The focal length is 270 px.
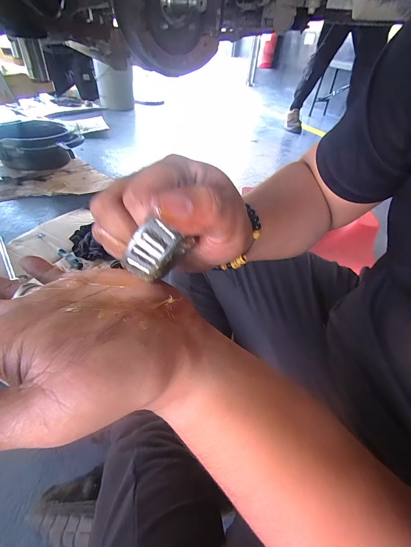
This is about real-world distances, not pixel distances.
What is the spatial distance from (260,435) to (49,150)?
135.0 centimetres

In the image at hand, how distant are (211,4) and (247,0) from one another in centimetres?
53.1

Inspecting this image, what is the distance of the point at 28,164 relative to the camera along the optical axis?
1.183m

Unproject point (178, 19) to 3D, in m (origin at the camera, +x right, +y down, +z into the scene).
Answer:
(-0.068, -0.643, 0.687)

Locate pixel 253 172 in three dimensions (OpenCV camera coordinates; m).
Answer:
(0.245, -0.513, 1.379)

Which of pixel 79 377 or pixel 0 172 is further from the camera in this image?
pixel 0 172

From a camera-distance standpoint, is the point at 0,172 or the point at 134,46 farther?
the point at 0,172

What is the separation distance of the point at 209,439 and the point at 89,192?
1100mm

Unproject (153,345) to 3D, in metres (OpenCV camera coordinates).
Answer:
(-0.025, 0.034, 0.129)

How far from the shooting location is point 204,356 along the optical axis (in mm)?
151

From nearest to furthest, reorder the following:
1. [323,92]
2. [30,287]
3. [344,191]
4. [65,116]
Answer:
1. [30,287]
2. [344,191]
3. [65,116]
4. [323,92]

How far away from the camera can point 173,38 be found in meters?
0.701

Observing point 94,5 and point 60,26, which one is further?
point 94,5

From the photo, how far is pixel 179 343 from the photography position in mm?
142

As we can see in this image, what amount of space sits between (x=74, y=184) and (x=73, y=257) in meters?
0.524

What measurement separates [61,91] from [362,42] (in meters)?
2.213

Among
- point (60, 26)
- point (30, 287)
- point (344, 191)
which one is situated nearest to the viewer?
point (30, 287)

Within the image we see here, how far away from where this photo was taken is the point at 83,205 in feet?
3.317

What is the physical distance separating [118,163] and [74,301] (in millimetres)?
1395

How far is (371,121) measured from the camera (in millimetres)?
258

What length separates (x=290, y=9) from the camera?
3.097ft

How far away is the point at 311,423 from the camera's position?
175mm

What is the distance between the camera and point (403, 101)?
0.210 metres
